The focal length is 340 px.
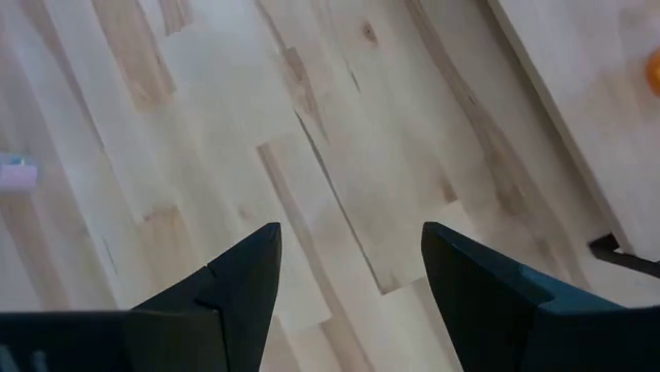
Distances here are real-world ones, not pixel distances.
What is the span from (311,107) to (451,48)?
12.3cm

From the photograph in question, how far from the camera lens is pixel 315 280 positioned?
0.28 metres

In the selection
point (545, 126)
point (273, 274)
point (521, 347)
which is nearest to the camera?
point (521, 347)

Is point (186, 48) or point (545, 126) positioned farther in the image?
point (186, 48)

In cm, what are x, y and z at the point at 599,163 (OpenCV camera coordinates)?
(17.1, -1.4, 21.1)

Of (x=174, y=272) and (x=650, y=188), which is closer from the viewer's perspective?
(x=650, y=188)

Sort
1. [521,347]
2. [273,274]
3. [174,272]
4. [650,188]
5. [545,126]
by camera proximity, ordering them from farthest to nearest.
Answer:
[174,272], [545,126], [650,188], [273,274], [521,347]

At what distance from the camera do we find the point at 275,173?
0.934 ft

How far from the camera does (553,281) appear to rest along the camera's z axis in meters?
0.07

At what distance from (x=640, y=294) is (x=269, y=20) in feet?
1.19

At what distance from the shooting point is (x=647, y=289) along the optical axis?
0.24m

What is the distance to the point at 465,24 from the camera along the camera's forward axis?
26.7 centimetres

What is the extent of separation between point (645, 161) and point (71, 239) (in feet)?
1.49

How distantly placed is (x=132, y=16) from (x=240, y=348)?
35.0 cm

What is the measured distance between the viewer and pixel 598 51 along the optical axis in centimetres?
21.2

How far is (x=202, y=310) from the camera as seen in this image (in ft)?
0.18

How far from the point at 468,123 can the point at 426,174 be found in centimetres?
5.2

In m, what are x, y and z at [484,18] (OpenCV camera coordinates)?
(0.124, -0.134, 0.265)

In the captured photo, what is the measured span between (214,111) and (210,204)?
82mm

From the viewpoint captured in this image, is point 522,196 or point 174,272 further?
point 174,272

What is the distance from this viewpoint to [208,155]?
0.29 meters

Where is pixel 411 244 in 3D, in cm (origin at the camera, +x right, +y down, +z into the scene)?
(6.5, 4.6, 26.8)

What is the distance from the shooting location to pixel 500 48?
10.34 inches
